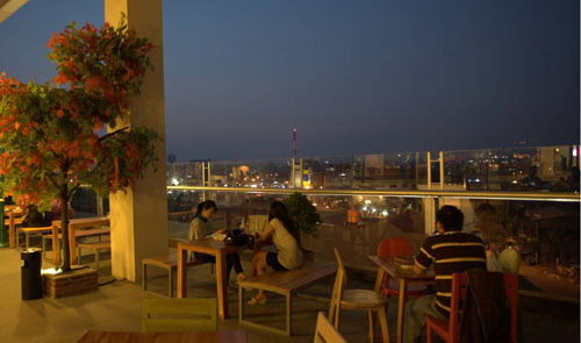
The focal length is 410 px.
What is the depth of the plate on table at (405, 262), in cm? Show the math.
Edge pixels: (393, 260), (413, 261)
Physical size ≈ 17.0 cm
Size in pixels = √((413 - 393)² + (261 - 260)²) = 20 px
Distance = focal length × physical size / size in pixels = 410 × 17.0 / 20 = 348.5 cm
